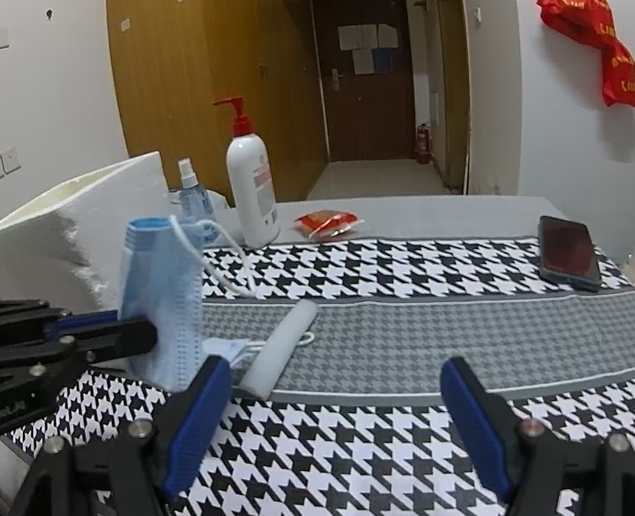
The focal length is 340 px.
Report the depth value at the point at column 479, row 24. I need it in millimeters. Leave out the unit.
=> 1260
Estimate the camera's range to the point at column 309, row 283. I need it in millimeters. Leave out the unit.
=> 352
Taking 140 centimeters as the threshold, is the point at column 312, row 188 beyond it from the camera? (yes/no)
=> yes
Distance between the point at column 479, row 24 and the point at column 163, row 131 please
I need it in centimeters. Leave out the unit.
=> 170
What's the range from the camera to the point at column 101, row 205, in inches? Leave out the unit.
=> 9
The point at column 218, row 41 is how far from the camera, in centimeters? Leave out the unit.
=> 129
